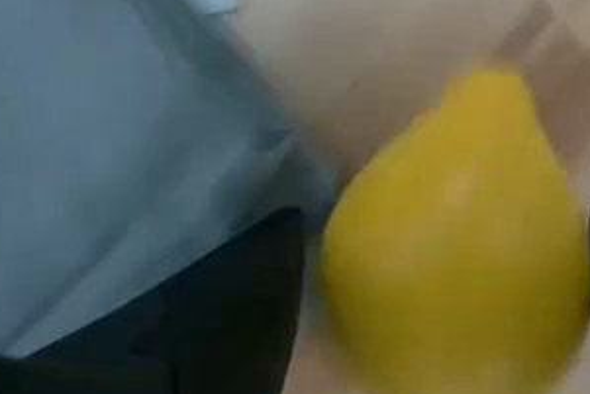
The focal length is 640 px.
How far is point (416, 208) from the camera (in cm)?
8.7
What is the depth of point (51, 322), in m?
0.10
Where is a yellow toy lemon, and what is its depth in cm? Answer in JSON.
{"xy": [453, 249], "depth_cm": 8.6}
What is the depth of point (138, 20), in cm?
9.6
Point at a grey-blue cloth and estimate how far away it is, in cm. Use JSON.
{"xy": [22, 138], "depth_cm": 10.1}
